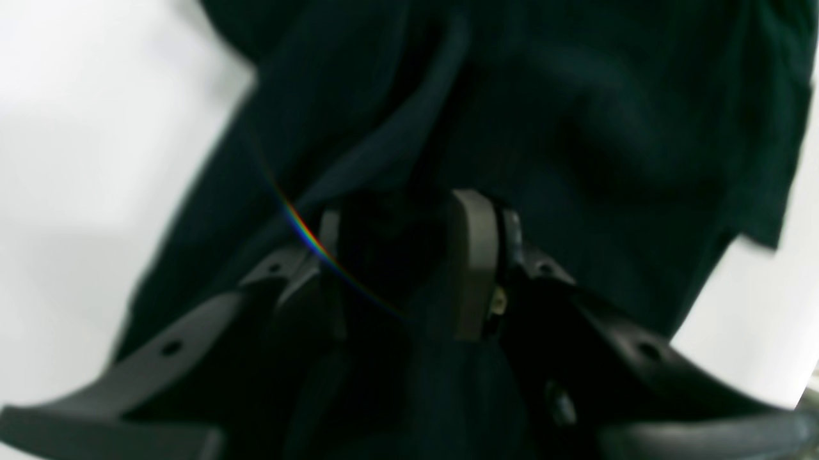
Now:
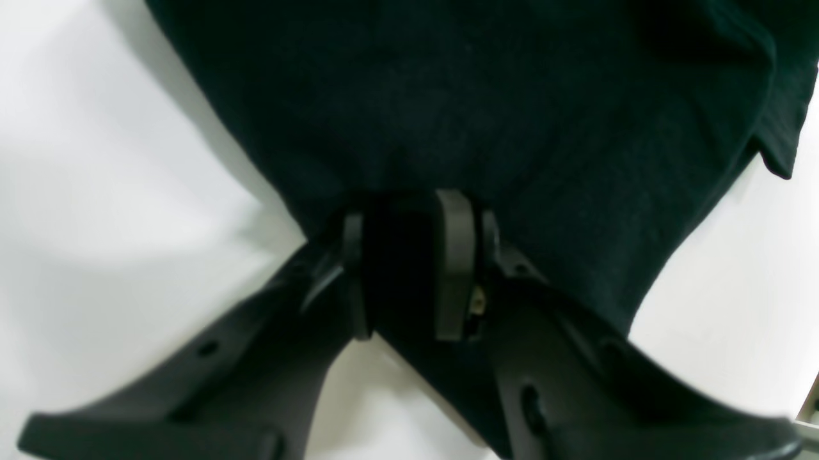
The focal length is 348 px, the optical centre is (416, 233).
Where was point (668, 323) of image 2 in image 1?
hidden
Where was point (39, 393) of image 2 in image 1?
out of view
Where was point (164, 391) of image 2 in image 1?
on the gripper
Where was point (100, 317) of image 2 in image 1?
out of view
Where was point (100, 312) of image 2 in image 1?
out of view
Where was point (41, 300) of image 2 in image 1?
out of view
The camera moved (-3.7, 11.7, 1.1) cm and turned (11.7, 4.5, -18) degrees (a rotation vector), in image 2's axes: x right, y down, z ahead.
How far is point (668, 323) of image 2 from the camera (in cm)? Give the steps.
Same point in image 1: hidden, so can't triangulate
Depth by eye ≈ 15.8 cm
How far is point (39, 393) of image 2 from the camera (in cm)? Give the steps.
Same point in image 1: out of view, so can't triangulate
Depth by eye ≈ 9.8 cm
